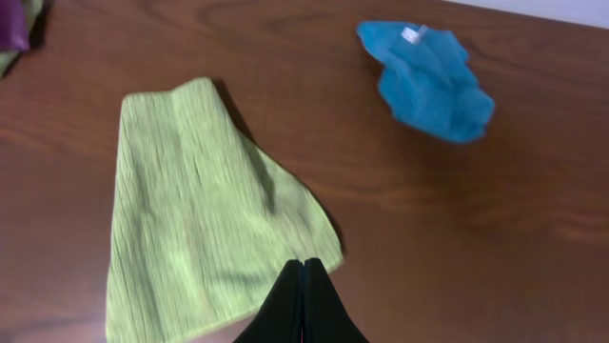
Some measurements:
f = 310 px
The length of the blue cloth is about 0.198 m.
